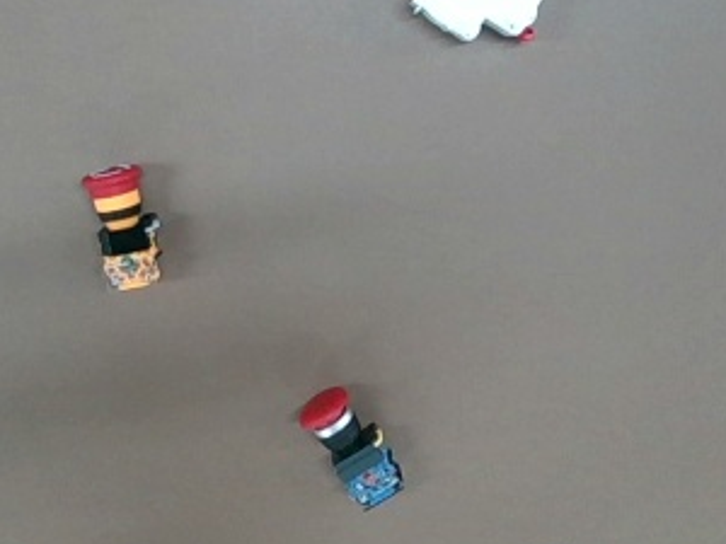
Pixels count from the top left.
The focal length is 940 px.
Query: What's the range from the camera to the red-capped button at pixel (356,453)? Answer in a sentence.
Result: The red-capped button at pixel (356,453) has a depth from the camera of 62.5 centimetres.
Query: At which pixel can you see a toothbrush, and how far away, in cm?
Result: I don't see any toothbrush in this image.
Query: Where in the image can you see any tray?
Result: This photo doesn't show any tray.
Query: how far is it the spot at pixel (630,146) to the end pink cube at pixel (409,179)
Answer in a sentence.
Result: I can't tell, because I don't see any end pink cube.
